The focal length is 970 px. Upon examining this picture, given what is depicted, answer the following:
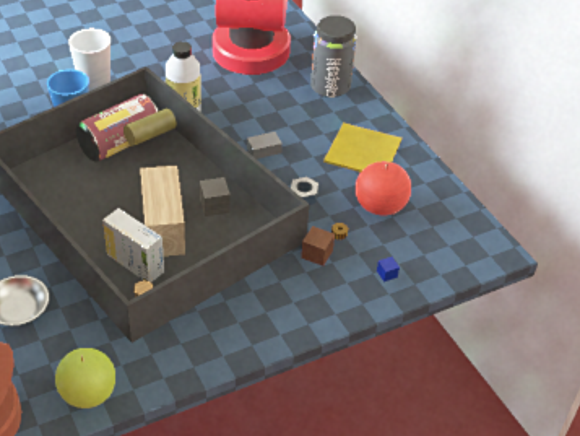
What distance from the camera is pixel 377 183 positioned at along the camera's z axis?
4.565 ft

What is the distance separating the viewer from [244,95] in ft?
5.342

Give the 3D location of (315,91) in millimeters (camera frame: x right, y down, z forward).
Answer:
(42, -210, 1632)

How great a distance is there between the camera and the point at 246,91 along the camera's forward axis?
5.363 feet

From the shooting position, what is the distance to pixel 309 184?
145.7 cm

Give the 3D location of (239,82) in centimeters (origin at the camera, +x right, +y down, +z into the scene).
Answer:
(-8.6, -23.1, 165.3)

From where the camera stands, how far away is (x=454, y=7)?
1734mm

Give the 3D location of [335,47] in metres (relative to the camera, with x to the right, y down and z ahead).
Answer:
(0.071, -0.269, 1.557)

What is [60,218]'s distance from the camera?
1401mm

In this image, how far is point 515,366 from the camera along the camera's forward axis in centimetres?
191.1

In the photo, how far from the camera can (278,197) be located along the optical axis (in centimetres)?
138.9

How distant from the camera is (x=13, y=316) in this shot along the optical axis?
1.267 meters
